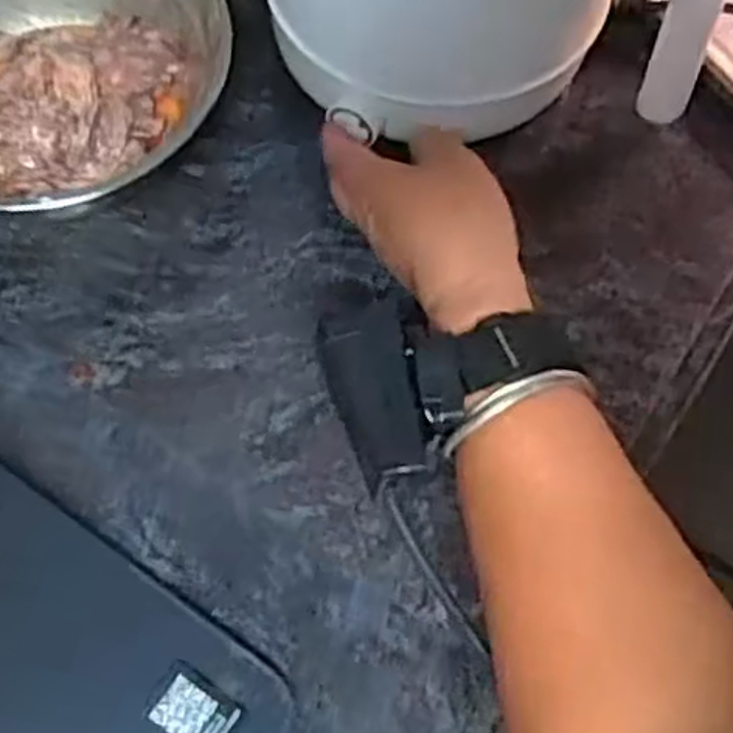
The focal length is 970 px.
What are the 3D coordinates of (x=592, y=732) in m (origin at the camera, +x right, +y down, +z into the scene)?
(0.063, 0.102, 0.276)

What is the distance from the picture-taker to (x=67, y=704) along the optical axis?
0.381m

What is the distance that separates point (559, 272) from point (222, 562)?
221 mm

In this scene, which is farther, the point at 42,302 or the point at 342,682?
the point at 42,302

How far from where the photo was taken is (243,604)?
0.406 m

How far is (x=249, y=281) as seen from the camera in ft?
1.561

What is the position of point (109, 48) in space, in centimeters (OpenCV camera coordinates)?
(-13.2, -16.3, 49.0)

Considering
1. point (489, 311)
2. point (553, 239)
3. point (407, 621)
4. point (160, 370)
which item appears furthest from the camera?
point (553, 239)

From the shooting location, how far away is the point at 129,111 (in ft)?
1.579

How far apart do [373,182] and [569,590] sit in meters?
0.201

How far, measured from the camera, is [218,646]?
395 millimetres

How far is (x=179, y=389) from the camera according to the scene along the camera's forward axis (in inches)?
17.64

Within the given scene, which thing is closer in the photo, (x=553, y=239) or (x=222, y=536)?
(x=222, y=536)

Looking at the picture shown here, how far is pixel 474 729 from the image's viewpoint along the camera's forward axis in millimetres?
392

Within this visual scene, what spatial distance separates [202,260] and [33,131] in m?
0.101

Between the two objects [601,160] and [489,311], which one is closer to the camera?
[489,311]

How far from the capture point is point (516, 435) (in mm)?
340

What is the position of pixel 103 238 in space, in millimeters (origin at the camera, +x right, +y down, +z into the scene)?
(-131, -64, 472)

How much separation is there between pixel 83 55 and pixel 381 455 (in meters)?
0.282

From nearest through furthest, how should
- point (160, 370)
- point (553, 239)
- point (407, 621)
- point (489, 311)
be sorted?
point (489, 311), point (407, 621), point (160, 370), point (553, 239)

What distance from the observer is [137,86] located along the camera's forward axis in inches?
19.01

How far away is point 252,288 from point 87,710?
208 mm

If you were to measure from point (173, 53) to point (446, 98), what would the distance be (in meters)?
0.145
